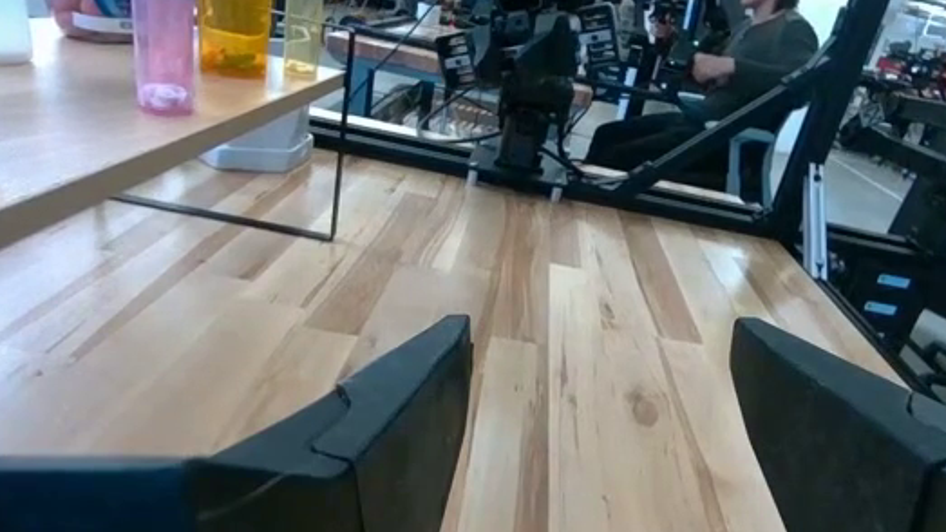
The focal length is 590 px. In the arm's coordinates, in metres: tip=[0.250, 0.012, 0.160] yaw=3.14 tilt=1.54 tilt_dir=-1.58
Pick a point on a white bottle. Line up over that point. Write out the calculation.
White bottle: at (11, 19)
Spot straight below the gripper: below the picture
Error right in the picture ≈ -0.291 m
Error up in the picture ≈ 0.219 m
Picture right, in the arm's axes = (cos(yaw), sin(yaw)) = (cos(3.14), sin(3.14)) = (-1.000, 0.002)
Picture up, in the arm's axes = (-sin(yaw), cos(yaw)) = (-0.002, -1.000)
Move = error right * picture right + error up * picture up = -0.291 * (-1.000, 0.002) + 0.219 * (-0.002, -1.000) = (0.291, -0.220) m
Goal = tip + move = (0.250, 0.012) + (0.291, -0.220) = (0.541, -0.208) m
Length of the move = sqrt(0.291^2 + (-0.220)^2) = 0.365 m
Lined up before moving (within 0.02 m)? 0.365 >= 0.02, so no
